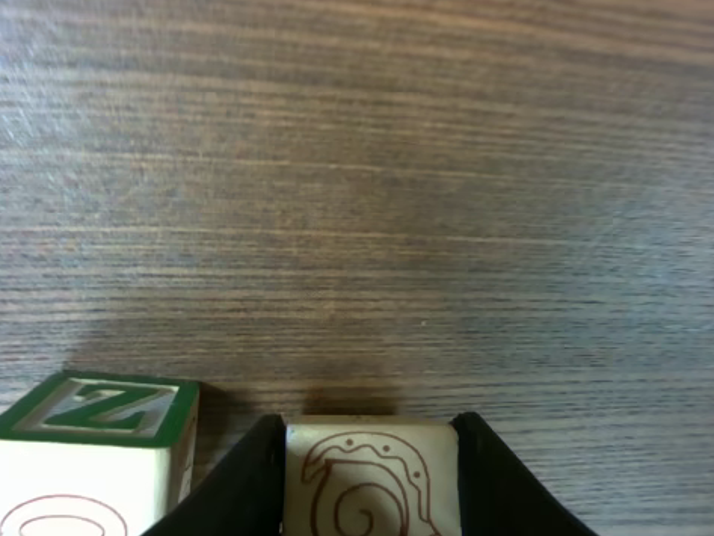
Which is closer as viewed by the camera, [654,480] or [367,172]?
[367,172]

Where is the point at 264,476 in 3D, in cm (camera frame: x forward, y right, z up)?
(7.7, -1.4, -3.3)

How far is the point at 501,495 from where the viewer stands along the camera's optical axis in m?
0.064

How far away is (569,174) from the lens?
0.117m

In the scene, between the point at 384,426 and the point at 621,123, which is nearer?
the point at 384,426

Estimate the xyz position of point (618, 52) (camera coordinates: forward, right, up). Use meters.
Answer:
(0.114, 0.063, 0.052)

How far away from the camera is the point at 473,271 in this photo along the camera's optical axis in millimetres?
117

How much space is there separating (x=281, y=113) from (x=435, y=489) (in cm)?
8.1

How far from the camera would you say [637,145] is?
118mm

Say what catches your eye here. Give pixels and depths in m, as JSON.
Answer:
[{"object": "pale swirl cube", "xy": [364, 486], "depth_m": 0.086}]

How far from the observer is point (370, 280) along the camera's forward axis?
0.114 metres

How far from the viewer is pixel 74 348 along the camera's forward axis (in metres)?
0.107

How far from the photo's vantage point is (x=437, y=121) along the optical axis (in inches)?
4.36

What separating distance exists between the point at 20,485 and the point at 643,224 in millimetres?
141

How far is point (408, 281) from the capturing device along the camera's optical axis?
11.5 cm

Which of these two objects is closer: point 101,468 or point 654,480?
point 101,468

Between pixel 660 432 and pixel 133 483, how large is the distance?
0.130m

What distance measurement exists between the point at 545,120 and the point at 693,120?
4.0 cm
